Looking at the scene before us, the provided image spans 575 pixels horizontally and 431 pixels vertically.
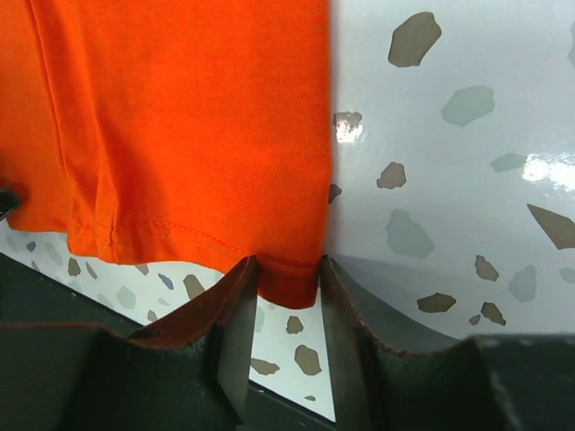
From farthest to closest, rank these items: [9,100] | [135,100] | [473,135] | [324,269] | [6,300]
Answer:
[6,300] → [9,100] → [135,100] → [324,269] → [473,135]

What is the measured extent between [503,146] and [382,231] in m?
0.05

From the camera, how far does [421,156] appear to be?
0.12 m

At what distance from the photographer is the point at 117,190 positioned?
16.5 centimetres

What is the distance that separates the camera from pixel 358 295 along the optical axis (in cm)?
10.0

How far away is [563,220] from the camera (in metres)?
0.11

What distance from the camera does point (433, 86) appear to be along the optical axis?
0.11m

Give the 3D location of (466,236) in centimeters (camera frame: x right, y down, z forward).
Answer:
(6.0, 0.7, 12.1)

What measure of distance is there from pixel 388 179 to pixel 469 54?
4.4 centimetres

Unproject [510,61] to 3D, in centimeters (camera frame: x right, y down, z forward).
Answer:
(6.0, -4.1, 9.7)

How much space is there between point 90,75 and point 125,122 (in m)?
0.03

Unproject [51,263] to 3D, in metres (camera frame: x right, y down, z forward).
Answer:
(-0.172, 0.035, 0.265)

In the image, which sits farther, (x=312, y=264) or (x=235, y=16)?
(x=312, y=264)

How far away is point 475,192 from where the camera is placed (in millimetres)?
114

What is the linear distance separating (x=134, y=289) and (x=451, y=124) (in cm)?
20.1

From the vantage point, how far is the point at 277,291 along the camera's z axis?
157mm

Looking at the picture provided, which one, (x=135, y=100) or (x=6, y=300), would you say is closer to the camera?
(x=135, y=100)

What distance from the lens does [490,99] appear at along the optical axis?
0.10 m

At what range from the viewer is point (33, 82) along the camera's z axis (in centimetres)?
18.6

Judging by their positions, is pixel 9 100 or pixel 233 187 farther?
pixel 9 100

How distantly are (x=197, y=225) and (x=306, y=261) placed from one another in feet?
0.17

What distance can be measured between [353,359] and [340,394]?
0.086 feet

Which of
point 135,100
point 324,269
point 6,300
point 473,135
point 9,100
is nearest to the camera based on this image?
point 473,135
